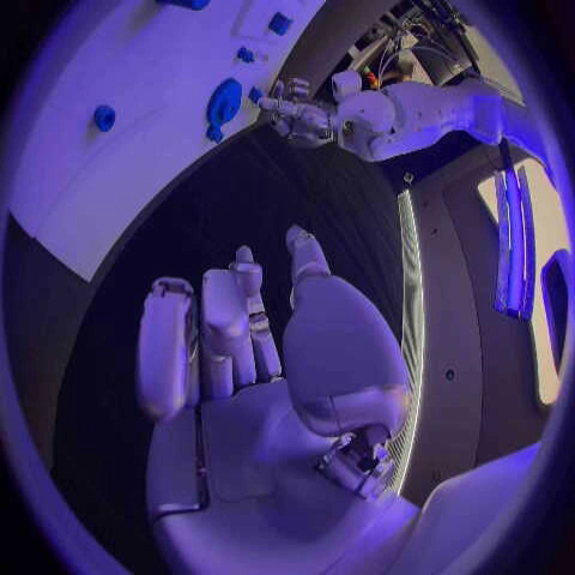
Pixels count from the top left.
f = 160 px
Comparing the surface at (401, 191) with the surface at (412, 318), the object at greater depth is the surface at (401, 191).
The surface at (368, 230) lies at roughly 1.30 metres from the camera.
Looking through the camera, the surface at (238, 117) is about 0.22 metres away.
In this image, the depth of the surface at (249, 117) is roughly 0.25 metres.
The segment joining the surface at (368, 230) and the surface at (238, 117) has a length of 1.38 metres.
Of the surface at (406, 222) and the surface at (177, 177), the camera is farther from the surface at (406, 222).
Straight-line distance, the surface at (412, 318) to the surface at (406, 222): 1.28 metres.
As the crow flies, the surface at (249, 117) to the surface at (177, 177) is 0.17 metres.
